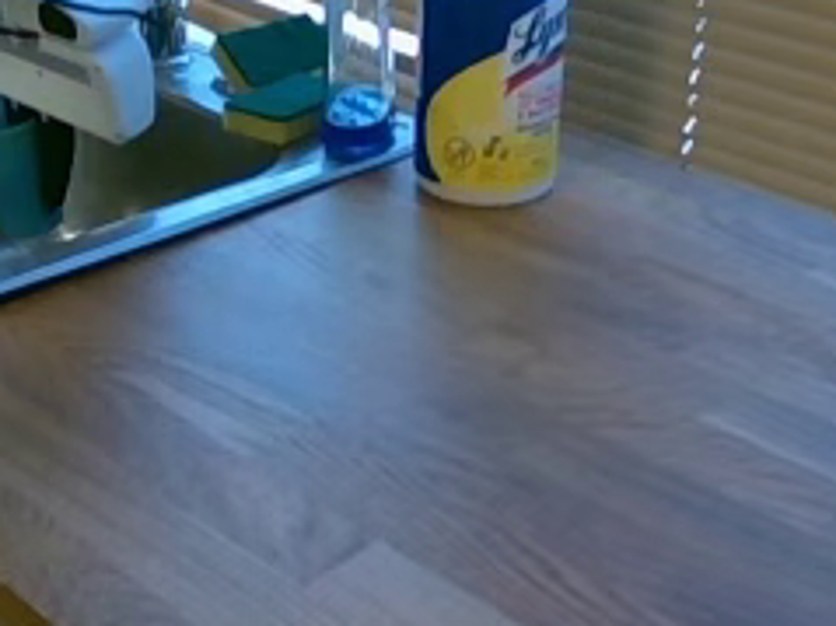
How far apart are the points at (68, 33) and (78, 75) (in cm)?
4.8
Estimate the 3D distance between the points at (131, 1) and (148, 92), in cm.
6.4
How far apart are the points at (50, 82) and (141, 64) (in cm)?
7.6
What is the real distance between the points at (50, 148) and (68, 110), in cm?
5.8
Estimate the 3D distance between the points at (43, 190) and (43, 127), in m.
0.061
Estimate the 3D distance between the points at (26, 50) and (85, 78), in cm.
5.7
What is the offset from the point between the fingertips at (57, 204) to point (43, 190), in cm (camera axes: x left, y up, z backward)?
0.7, 0.8, 1.8
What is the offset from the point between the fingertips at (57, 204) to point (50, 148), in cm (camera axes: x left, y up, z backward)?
-0.7, 3.5, 5.3
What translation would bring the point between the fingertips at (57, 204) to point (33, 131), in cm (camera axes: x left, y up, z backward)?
0.6, 4.8, 5.3
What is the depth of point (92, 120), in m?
0.995
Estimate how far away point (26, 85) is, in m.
1.015
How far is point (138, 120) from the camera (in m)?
0.984
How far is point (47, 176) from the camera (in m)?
1.074
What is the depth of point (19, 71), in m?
1.011
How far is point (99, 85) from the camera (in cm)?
96.9
